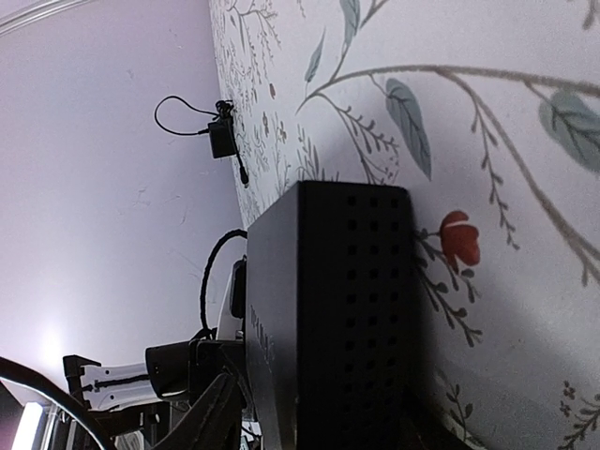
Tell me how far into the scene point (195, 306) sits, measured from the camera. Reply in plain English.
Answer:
In camera coordinates, point (195, 306) has a depth of 0.747 m.
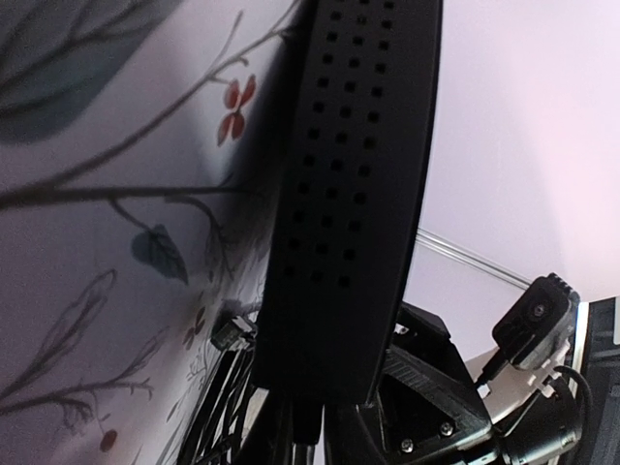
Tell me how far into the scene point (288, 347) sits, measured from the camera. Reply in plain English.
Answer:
In camera coordinates, point (288, 347) has a depth of 0.063 m.
